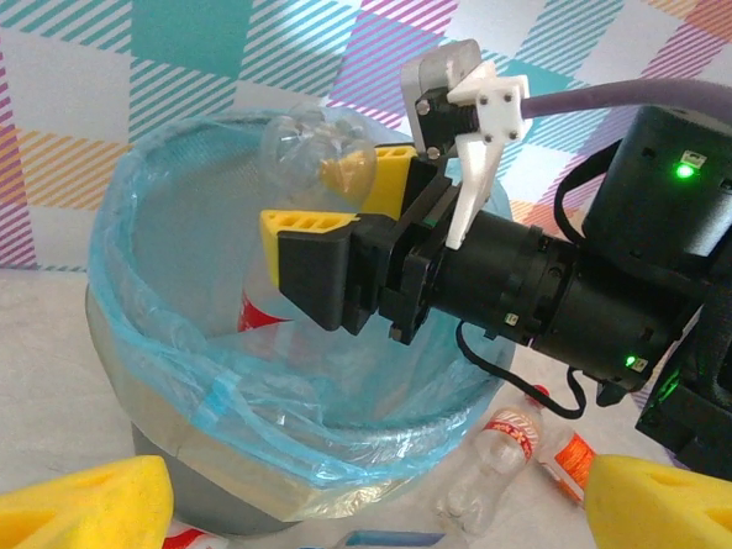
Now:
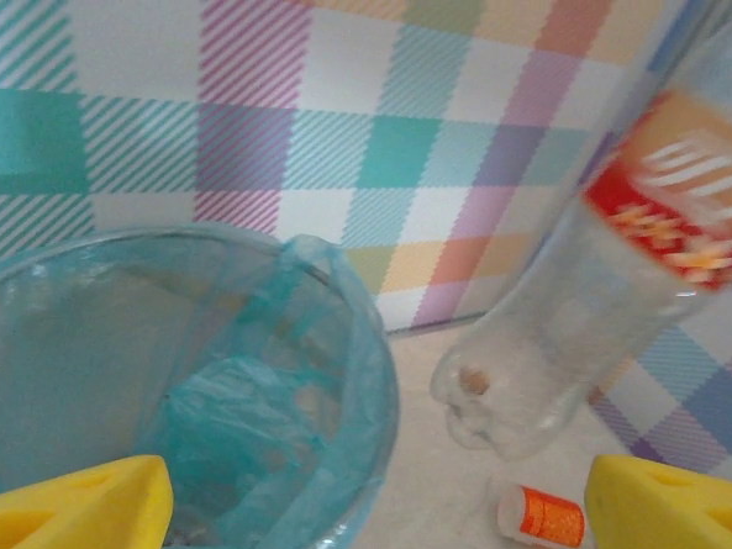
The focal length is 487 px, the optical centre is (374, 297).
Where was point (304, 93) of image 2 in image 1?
[453, 19]
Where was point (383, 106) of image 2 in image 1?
[522, 52]
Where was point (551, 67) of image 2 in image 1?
[694, 44]
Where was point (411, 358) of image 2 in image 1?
hidden
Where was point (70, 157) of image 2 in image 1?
[233, 39]
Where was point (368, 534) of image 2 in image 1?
hidden
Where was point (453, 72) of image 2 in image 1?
[599, 29]
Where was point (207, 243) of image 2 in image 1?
hidden
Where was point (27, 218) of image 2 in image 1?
[178, 91]
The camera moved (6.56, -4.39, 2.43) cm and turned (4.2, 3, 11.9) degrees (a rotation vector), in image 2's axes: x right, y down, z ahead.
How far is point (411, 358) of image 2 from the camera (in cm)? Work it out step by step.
Same point in image 1: hidden, so can't triangulate
Depth by eye ≈ 73.6 cm
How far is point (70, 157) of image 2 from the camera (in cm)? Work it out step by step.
Same point in image 1: (233, 39)
Lens distortion: small
Corrected for the turn = (233, 39) rotated by (-4.2, -3, -11.9) degrees = (164, 115)
Shift in x = 164 − 70 = 94 px
Pixels from centre = 164 − 374 = -210 px
Depth = (focal length × move right − pixels from centre × move ahead) ÷ shift = (487 × 6.56 − (-210) × 2.43) ÷ 94 = (3194.72 − (-510.3)) ÷ 94 = 3705.02 ÷ 94 = 39.4 cm
